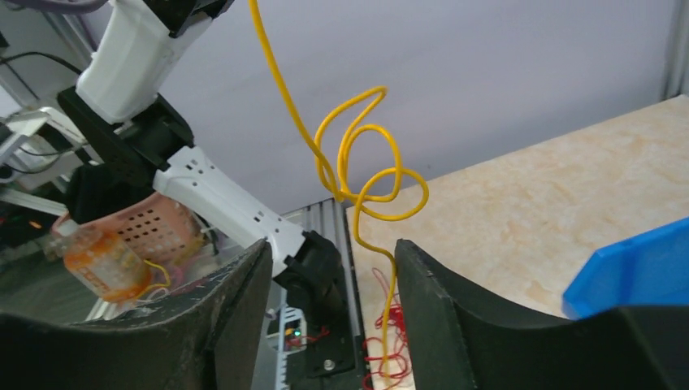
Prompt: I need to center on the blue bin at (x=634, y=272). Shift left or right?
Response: From what I can see, right.

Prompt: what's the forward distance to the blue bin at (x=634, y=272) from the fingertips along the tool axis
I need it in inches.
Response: About 3.9 inches, forward only.

